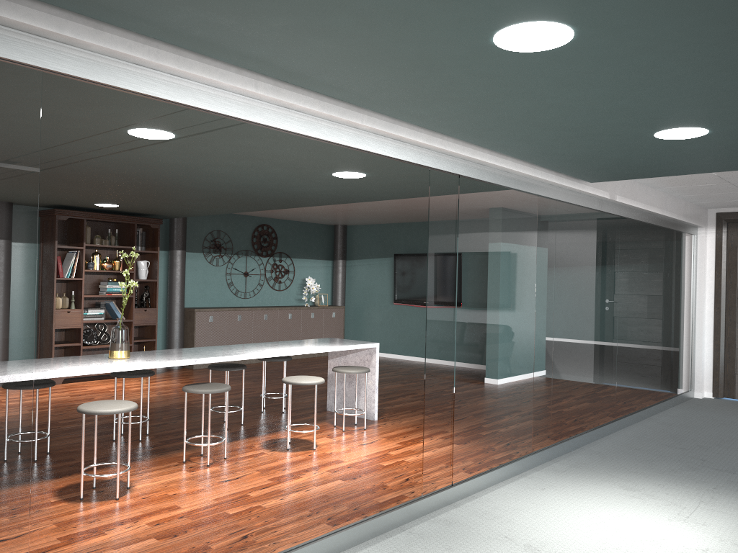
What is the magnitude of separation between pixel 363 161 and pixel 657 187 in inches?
128

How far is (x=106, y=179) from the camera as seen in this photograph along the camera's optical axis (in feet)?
17.1

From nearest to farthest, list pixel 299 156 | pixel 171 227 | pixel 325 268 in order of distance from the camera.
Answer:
pixel 299 156 → pixel 171 227 → pixel 325 268

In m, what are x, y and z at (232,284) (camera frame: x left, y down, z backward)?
(2.06, 0.11, -9.63)

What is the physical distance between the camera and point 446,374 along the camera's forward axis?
362 centimetres

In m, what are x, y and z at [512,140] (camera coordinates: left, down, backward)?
(-0.77, -0.73, -3.45)

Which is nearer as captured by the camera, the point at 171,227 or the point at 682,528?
the point at 682,528

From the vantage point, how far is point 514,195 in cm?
417

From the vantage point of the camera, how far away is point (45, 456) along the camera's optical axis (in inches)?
172

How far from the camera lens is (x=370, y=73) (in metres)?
2.39

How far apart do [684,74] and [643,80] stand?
14 centimetres

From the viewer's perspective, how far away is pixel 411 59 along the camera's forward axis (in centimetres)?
223

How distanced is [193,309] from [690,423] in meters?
6.10

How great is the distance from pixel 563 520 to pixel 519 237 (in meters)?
1.76

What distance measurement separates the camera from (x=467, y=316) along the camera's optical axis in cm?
376

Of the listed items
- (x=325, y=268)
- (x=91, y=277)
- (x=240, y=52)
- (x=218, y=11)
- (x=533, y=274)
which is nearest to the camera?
(x=218, y=11)

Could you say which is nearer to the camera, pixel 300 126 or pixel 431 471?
pixel 300 126

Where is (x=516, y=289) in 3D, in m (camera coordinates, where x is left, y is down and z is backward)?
(-0.97, 0.09, -4.20)

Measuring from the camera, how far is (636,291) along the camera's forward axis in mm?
5937

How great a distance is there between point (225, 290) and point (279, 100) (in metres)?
7.26

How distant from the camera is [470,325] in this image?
380 cm

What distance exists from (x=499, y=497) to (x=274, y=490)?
132 cm

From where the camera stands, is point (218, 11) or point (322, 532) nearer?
point (218, 11)
